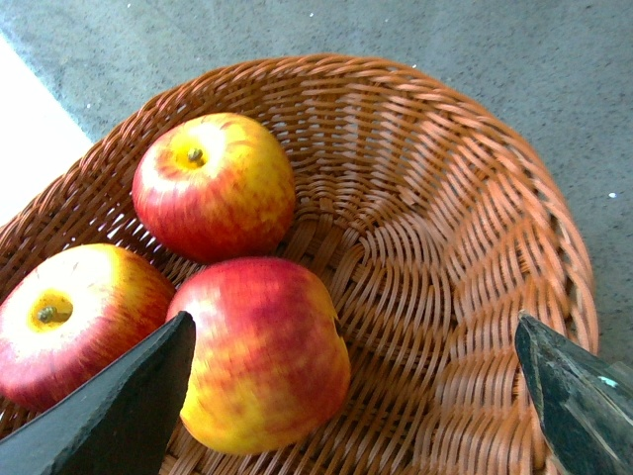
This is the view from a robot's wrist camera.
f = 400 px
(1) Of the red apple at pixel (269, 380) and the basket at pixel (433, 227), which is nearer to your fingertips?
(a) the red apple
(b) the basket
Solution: a
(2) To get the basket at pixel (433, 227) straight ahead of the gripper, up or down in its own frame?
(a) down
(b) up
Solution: a
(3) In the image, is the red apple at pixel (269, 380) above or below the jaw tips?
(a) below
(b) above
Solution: a
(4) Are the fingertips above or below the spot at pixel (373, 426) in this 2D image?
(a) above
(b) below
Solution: a
